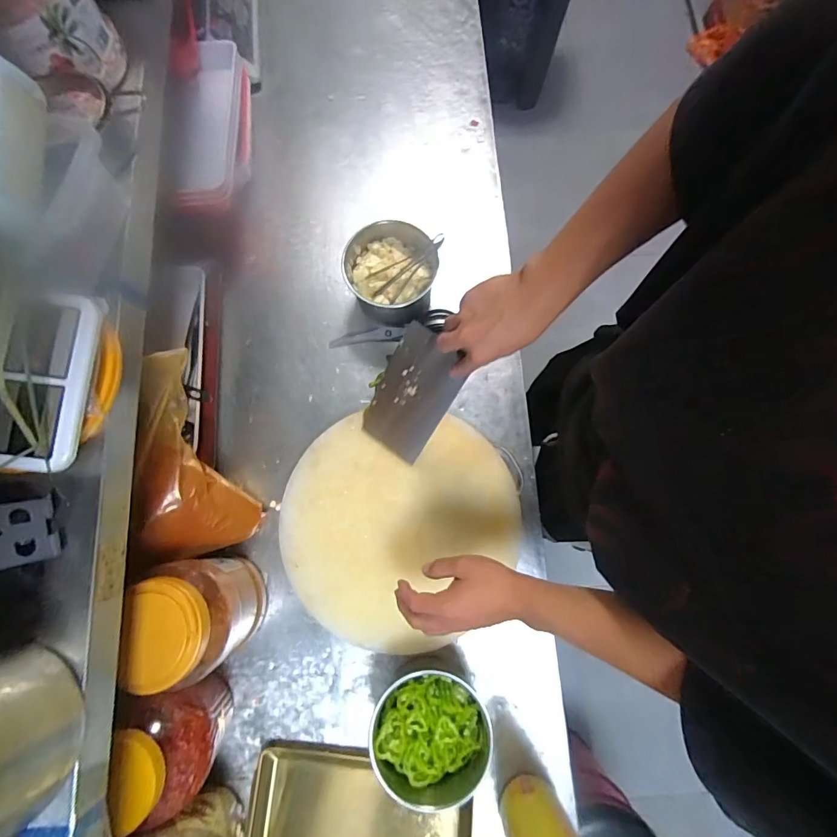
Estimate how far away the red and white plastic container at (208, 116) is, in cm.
74.5
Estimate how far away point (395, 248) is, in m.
0.676
